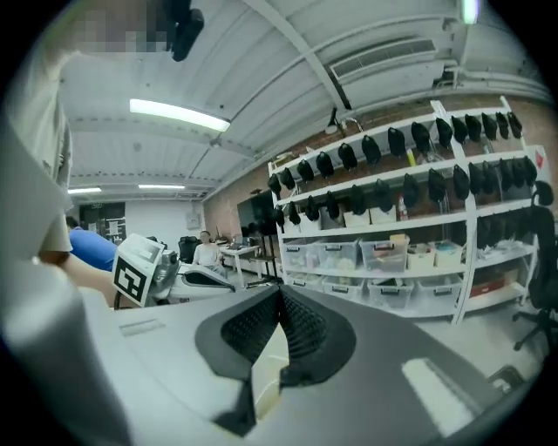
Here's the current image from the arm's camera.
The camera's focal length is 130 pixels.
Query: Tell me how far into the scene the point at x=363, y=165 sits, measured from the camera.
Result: Approximately 1.49 m
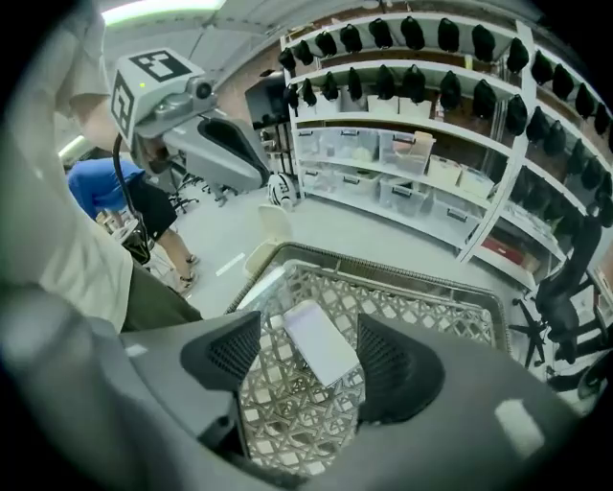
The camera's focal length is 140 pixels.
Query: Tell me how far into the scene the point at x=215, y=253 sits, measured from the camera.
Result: Approximately 1.34 m
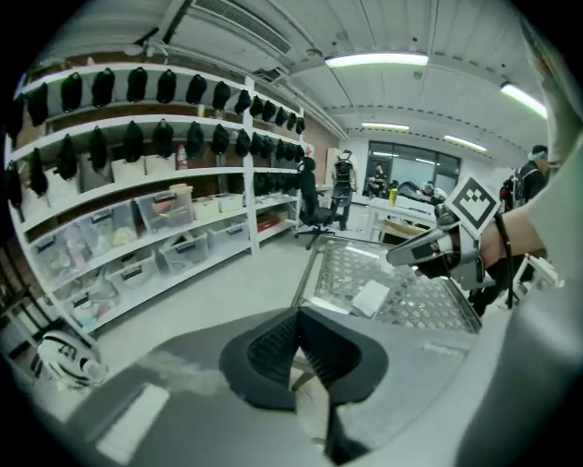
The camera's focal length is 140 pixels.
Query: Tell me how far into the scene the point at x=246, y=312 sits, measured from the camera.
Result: Approximately 0.97 m
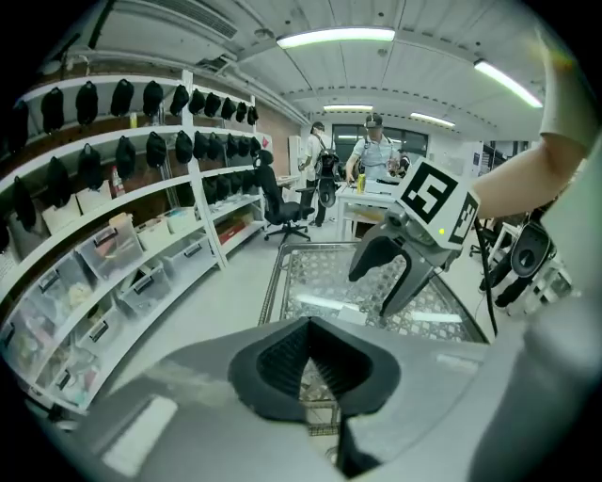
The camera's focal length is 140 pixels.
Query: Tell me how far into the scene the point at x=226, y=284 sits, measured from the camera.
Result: Approximately 1.27 m
